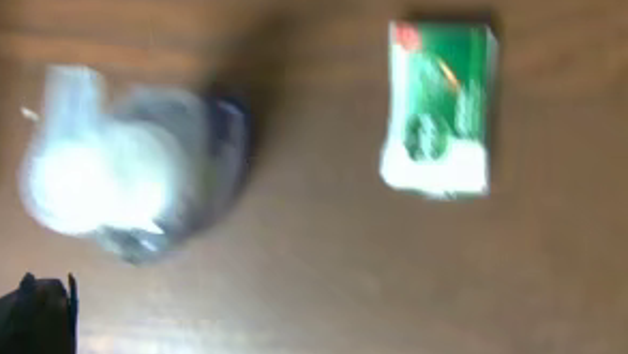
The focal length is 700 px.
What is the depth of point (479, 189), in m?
0.402
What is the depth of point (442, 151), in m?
0.373
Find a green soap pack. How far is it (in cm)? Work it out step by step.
Position in the image: (444, 54)
Edges: (432, 195), (444, 22)
Size in pixels = √((444 - 432)² + (195 - 22)²) = 173 px
Real size ≈ 9.4 cm
Distance = focal length × real size / size in pixels = 700 × 9.4 / 173 = 38.0 cm
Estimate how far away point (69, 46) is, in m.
0.402
